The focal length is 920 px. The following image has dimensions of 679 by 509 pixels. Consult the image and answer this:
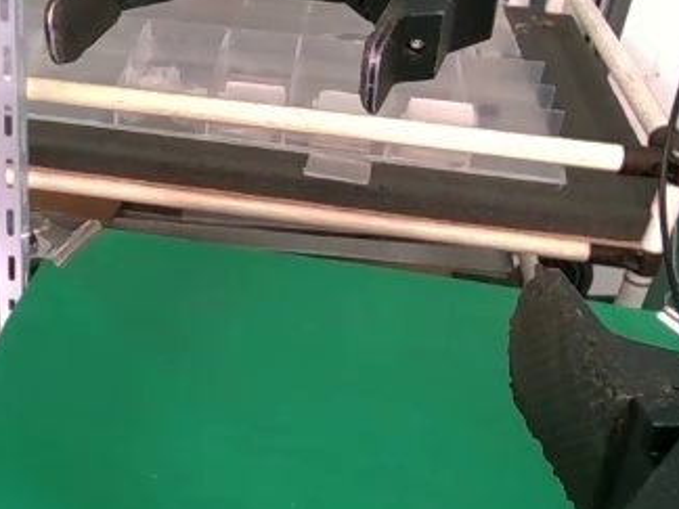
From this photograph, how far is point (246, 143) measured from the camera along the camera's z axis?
3.358 ft

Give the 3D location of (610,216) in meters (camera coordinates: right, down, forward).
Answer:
(0.271, -0.039, 0.999)

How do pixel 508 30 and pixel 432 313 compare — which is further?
pixel 508 30

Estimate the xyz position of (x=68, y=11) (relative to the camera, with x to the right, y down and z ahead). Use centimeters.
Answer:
(-8.7, -7.8, 28.2)

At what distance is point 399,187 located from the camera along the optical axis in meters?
1.001

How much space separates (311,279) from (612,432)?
679 millimetres

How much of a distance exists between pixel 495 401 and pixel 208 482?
23.8cm

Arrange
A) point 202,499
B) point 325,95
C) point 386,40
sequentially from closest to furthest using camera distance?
point 386,40 → point 202,499 → point 325,95

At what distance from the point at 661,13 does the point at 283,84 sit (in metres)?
0.840

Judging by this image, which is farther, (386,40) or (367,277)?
(367,277)

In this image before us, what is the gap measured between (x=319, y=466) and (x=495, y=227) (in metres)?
0.430

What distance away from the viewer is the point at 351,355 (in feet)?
2.409

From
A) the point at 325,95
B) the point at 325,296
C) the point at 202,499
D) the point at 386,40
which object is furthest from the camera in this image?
the point at 325,95

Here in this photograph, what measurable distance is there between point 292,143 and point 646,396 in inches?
36.01

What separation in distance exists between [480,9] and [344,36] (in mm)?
941

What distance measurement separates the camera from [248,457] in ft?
2.056

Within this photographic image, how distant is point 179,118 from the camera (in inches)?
40.09

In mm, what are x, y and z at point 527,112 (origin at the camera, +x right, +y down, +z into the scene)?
(209, -165, 1103)

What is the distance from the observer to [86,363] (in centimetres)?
67.2

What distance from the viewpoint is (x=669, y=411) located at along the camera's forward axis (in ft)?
0.416

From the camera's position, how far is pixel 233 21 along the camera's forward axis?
121.8 centimetres

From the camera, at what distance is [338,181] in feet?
3.280

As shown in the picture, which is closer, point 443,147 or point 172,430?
point 172,430
